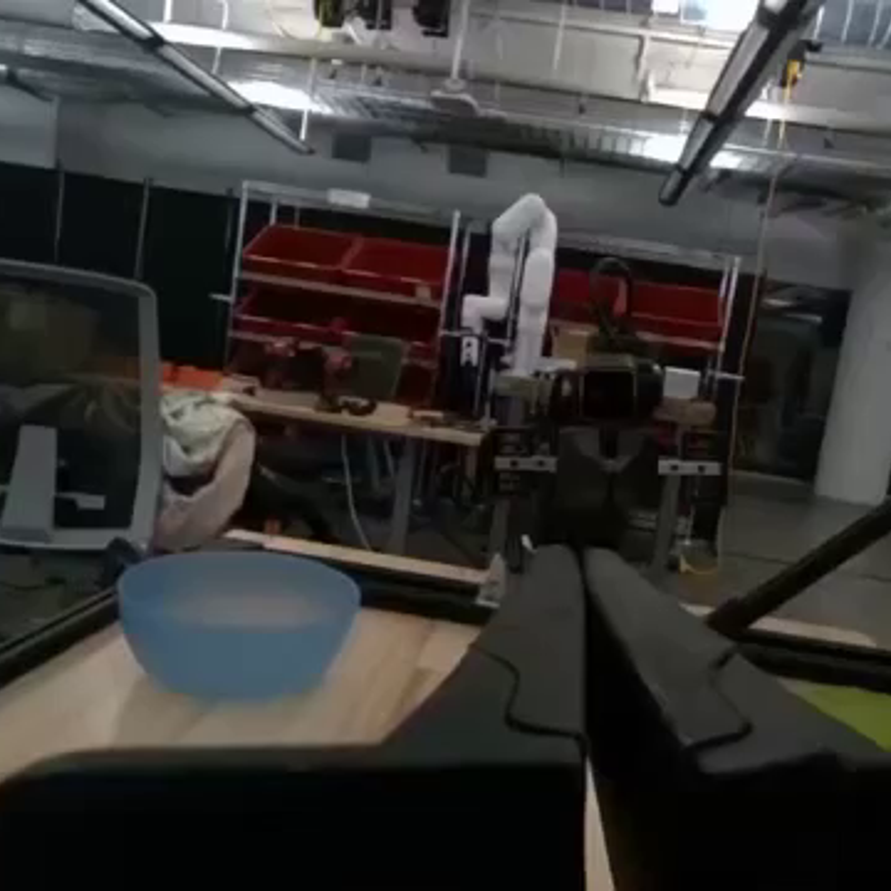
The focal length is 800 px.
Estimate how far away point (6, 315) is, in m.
1.86
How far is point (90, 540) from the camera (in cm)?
181.4
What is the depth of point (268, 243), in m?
3.70
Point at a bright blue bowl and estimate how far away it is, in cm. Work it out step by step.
Location: (241, 644)
Opposite edges: (122, 626), (350, 626)
Size in pixels = 350 - 122 = 228 px
Actual size: about 15.0 cm
Distance from the camera = focal length * actual size / size in pixels = 800 * 15.0 / 228 = 52.6 cm
